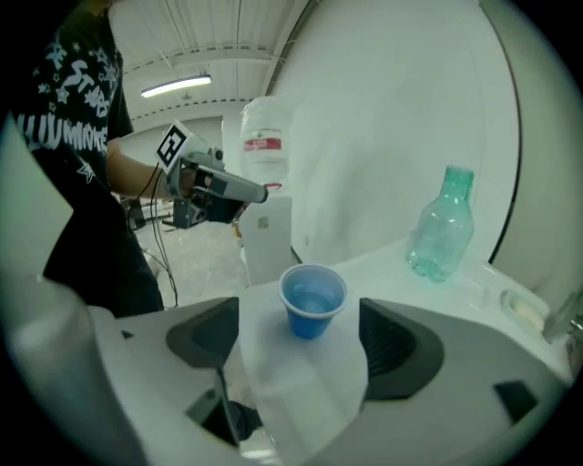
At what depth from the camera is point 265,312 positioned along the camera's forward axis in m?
0.17

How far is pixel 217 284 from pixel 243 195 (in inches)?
50.72

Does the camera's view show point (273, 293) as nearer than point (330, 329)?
No

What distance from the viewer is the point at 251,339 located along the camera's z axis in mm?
139

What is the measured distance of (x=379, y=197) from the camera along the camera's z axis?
0.49 m

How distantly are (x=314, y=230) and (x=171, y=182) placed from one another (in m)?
0.98

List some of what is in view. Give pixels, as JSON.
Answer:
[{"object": "cup", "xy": [313, 299]}]

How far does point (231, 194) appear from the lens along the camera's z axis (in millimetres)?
173

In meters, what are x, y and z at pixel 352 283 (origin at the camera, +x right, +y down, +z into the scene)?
(0.104, 0.093, 0.226)

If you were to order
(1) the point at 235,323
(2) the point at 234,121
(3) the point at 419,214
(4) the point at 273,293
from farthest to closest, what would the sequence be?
(2) the point at 234,121 → (3) the point at 419,214 → (4) the point at 273,293 → (1) the point at 235,323

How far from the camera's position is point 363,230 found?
0.60 m

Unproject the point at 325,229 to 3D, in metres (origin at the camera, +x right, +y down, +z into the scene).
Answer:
(0.209, -0.012, 0.918)

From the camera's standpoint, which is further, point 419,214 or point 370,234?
point 370,234

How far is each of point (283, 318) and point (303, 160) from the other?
1.20 meters

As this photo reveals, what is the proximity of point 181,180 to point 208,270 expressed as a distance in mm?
1448

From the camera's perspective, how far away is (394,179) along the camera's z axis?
41.5cm

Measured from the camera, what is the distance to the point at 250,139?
582 mm

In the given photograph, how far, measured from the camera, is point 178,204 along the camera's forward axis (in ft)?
0.58
